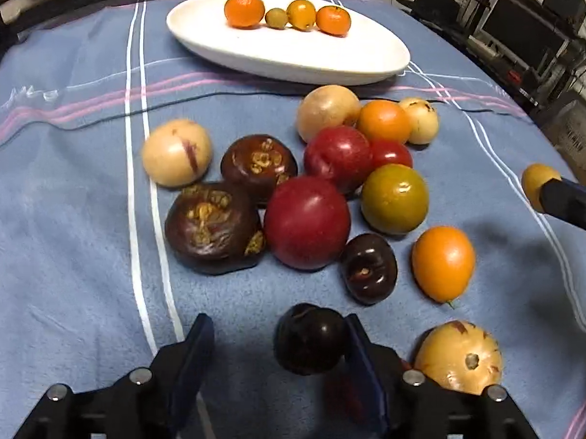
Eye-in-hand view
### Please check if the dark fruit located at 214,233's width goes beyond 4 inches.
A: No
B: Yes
A

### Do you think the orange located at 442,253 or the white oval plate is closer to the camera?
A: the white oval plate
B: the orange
B

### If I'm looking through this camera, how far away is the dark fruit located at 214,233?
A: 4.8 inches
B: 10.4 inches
A

